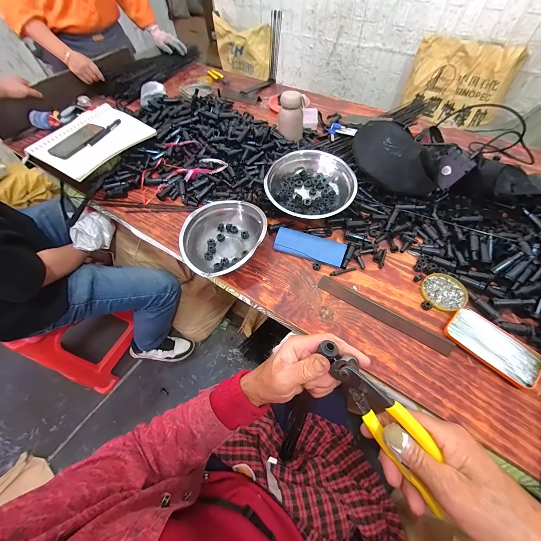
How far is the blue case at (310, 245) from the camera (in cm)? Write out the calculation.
Endpoints: (275, 237), (344, 256)
Real size ≈ 16.7 cm
Size in the image = sqrt((344 - 275)^2 + (256 - 237)^2) = 72 px
Focal length ≈ 240 px
Distance = focal length * real size / size in the image = 240 * 16.7 / 72 = 55.7 cm
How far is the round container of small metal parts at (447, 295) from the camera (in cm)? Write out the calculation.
Endpoints: (420, 292), (467, 292)
Real size ≈ 9.9 cm
Size in the image = 467 - 420 = 47 px
Distance = focal length * real size / size in the image = 240 * 9.9 / 47 = 50.6 cm
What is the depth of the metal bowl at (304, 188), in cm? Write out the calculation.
Endpoints: (263, 184), (357, 184)
Real size ≈ 24.3 cm
Size in the image = 357 - 263 = 94 px
Distance = focal length * real size / size in the image = 240 * 24.3 / 94 = 62.0 cm
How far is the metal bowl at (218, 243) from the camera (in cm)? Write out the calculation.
Endpoints: (178, 237), (265, 237)
Real size ≈ 20.1 cm
Size in the image = 265 - 178 = 87 px
Distance = focal length * real size / size in the image = 240 * 20.1 / 87 = 55.4 cm
